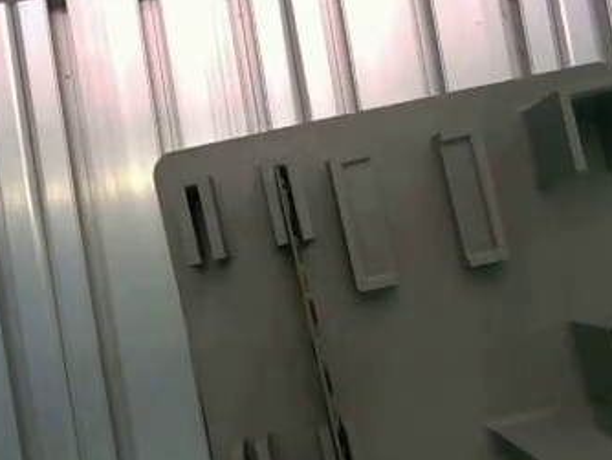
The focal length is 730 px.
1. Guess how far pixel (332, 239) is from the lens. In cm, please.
30.7
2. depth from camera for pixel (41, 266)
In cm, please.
31.1
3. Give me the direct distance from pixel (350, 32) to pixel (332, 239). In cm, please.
9.2
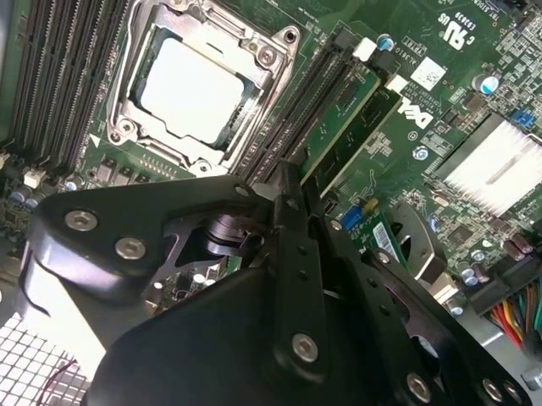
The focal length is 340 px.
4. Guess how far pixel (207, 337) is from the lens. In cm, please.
6.6
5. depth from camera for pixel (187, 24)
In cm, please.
15.1
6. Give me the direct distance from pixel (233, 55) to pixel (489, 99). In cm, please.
13.0
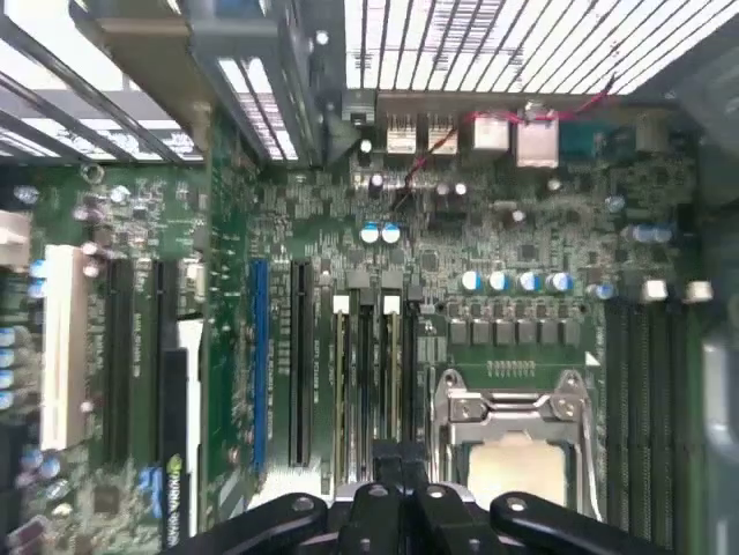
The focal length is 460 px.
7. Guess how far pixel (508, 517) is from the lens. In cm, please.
10.3
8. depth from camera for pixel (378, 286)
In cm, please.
20.7
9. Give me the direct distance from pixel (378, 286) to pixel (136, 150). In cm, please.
11.7
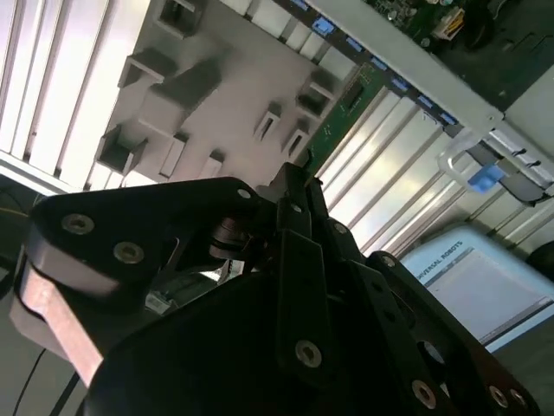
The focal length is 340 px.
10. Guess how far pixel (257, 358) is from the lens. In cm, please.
6.7
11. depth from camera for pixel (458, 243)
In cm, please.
41.8
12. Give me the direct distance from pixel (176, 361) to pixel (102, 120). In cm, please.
40.6
